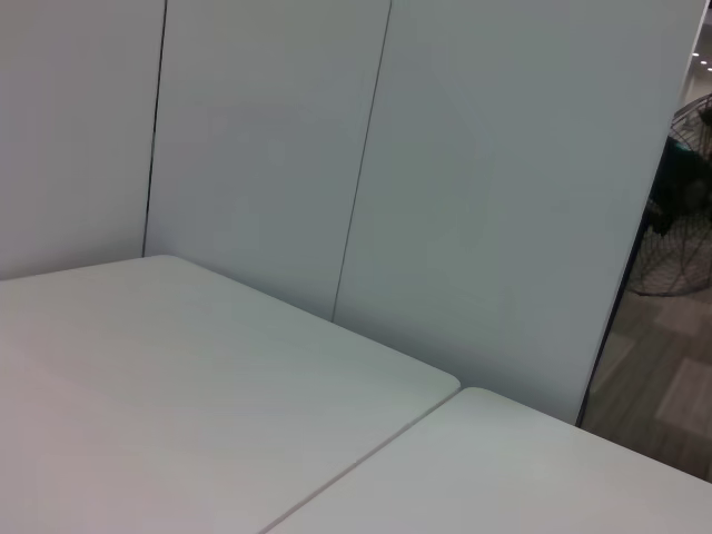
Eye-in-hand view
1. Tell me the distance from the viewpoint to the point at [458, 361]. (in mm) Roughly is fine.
951 millimetres
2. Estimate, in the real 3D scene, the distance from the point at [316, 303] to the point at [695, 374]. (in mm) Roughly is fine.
2253 millimetres
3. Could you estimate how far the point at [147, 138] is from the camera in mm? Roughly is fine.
1059 millimetres
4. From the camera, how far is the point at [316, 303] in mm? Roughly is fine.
1045 millimetres
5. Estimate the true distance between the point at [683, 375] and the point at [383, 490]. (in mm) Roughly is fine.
2437 millimetres
